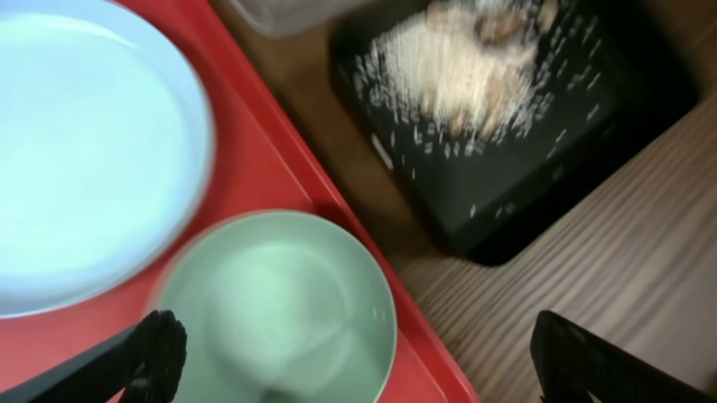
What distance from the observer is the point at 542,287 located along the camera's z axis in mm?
270

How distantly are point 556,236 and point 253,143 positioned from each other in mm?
236

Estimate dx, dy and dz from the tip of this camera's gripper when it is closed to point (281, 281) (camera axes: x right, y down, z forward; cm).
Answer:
(-4.7, 1.5, 12.9)

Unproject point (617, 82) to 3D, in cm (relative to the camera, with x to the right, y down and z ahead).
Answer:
(23.2, -10.8, 32.3)

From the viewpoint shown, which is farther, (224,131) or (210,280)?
(224,131)

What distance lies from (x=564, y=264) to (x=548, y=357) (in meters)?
0.220

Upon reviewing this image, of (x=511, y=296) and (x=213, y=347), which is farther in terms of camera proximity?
(x=511, y=296)

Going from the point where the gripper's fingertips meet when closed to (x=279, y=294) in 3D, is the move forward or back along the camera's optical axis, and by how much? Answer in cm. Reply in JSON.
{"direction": "forward", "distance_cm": 12.7}

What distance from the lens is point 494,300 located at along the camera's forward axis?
259 mm

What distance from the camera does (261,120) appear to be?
23.8 centimetres

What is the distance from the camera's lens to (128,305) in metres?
0.204

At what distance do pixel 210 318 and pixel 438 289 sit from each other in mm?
147

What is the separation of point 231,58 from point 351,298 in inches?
6.71

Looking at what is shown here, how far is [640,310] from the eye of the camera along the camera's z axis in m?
0.286

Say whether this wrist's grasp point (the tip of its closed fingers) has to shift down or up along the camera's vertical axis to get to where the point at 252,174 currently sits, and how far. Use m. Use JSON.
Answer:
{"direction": "up", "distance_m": 0.052}

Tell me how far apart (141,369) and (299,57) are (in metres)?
0.228

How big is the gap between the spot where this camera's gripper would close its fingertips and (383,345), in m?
0.107

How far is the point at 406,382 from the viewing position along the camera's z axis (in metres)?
0.231

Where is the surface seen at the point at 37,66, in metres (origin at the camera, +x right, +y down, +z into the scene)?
(-0.190, -0.080, 0.212)

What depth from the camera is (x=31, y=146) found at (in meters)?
0.205

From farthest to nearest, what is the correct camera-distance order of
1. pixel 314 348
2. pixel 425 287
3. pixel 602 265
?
pixel 602 265 → pixel 425 287 → pixel 314 348

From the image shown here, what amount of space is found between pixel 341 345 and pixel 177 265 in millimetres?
107

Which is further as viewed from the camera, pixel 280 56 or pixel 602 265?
pixel 602 265

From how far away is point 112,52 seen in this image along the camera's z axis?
22.0 centimetres

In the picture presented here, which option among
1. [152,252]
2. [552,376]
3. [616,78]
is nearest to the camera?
[552,376]

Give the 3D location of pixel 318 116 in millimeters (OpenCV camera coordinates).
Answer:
(-28, -60, 253)

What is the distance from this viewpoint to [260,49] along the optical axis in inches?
9.93
